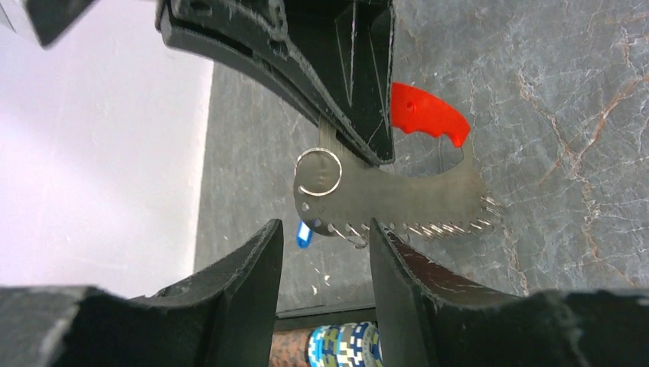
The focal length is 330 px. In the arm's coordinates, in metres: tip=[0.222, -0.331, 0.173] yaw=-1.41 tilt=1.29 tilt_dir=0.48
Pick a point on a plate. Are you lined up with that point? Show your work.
Plate: pixel (399, 195)
Spot straight below the gripper: (356, 229)
Offset right in the image ≈ 0.004 m
Offset up in the image ≈ 0.021 m
Image right, in the arm's axes = (cos(yaw), sin(yaw)) = (cos(-1.41), sin(-1.41)) = (0.160, -0.987)
Image up, in the arm's axes = (-sin(yaw), cos(yaw)) = (0.987, 0.160)
Move = offset right × image right + offset up × image up = 0.004 × (0.160, -0.987) + 0.021 × (0.987, 0.160) = (0.021, -0.001) m
Goal = tip + move = (0.222, -0.331) + (0.021, -0.001) = (0.243, -0.332) m
Length of the move = √(0.021² + (-0.001)²) = 0.021 m
Lined up (within 0.02 m)? 0.021 ≥ 0.02, so no
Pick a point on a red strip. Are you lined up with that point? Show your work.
Red strip: pixel (424, 115)
Spot straight below the gripper: (356, 229)
Offset right in the image ≈ 0.016 m
Offset up in the image ≈ 0.071 m
Image right, in the arm's axes = (cos(yaw), sin(yaw)) = (cos(-1.41), sin(-1.41)) = (0.160, -0.987)
Image up, in the arm's axes = (-sin(yaw), cos(yaw)) = (0.987, 0.160)
Move = offset right × image right + offset up × image up = 0.016 × (0.160, -0.987) + 0.071 × (0.987, 0.160) = (0.073, -0.004) m
Goal = tip + move = (0.222, -0.331) + (0.073, -0.004) = (0.295, -0.335) m
Length of the move = √(0.073² + (-0.004)²) = 0.073 m
Lined up (within 0.02 m)? 0.073 ≥ 0.02, so no
